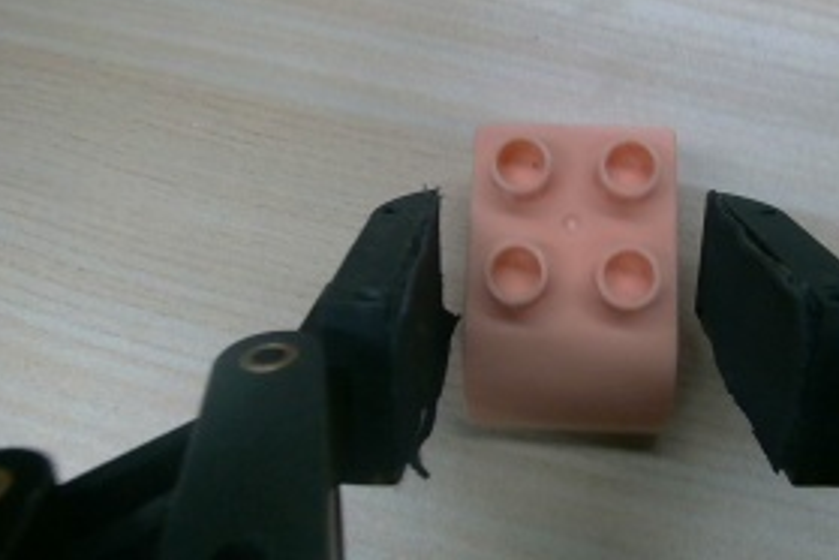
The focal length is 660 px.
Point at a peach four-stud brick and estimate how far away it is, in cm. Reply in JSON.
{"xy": [572, 230], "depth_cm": 8.9}
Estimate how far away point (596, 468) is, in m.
0.110
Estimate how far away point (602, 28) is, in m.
0.129
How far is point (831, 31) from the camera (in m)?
0.126
